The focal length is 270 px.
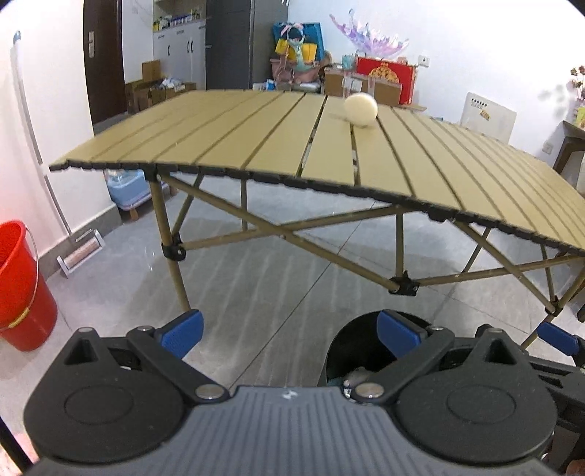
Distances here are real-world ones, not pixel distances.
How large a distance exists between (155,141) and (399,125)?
0.454 metres

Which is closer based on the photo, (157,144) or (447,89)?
(157,144)

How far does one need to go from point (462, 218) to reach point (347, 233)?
30.56 inches

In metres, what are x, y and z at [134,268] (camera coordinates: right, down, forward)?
(-0.532, 0.080, 0.810)

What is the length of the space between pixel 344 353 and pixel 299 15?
262.8 centimetres

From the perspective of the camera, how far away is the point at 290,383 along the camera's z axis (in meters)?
0.581

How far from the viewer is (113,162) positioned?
29.4cm

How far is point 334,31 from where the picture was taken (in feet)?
5.833

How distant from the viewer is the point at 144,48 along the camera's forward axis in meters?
2.359

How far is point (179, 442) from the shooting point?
40 millimetres

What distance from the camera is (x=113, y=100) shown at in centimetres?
240.0

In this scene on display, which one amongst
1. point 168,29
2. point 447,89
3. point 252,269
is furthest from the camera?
point 168,29

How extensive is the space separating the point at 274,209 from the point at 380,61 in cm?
129.1

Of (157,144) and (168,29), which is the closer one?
(157,144)

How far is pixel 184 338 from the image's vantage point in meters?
0.111

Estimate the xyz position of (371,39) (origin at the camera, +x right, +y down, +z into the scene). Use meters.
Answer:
(0.597, -1.531, 1.553)

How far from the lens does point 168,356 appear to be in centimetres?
7.4
